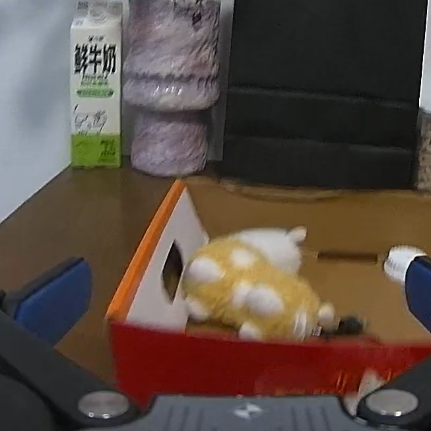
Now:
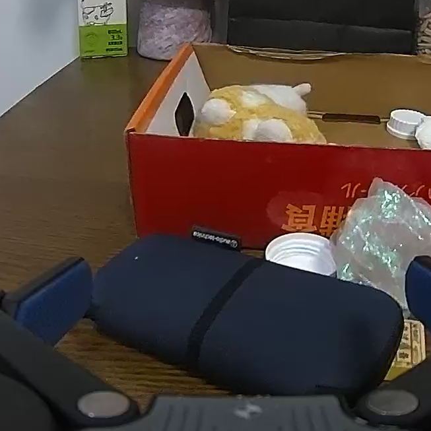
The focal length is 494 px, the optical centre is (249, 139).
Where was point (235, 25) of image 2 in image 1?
[231, 144]
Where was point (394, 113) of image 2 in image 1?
[392, 252]
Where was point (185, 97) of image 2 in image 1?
[173, 247]
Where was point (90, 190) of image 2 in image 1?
[74, 343]
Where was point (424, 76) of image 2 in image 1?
[424, 214]
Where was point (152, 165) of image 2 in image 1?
[134, 352]
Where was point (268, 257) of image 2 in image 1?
out of view
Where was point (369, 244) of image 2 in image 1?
out of view
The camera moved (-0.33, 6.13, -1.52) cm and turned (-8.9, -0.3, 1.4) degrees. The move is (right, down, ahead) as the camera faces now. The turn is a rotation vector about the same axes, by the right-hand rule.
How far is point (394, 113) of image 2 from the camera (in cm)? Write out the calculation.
Same point in image 1: (392, 252)
Lens distortion: too large to triangulate
Estimated depth: about 47.3 cm
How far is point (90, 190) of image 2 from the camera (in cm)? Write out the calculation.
Same point in image 1: (74, 343)
Lens distortion: too large to triangulate
Estimated depth: about 35.5 cm
